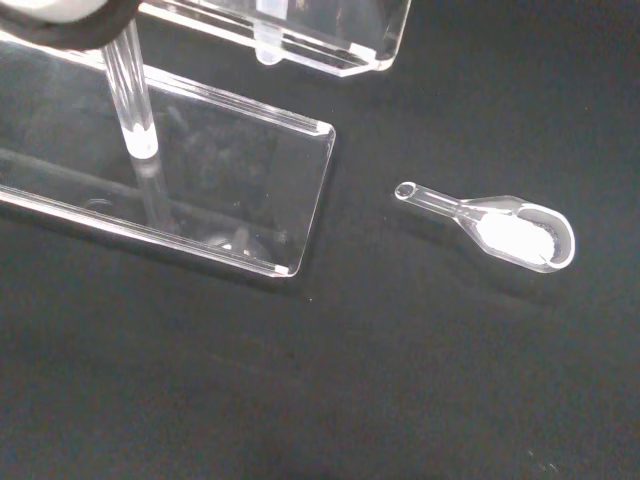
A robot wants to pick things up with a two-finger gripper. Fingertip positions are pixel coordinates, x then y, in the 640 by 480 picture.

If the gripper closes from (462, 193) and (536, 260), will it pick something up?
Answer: No

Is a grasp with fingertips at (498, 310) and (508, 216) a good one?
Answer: No

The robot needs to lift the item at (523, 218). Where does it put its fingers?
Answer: [[510, 184], [511, 279]]

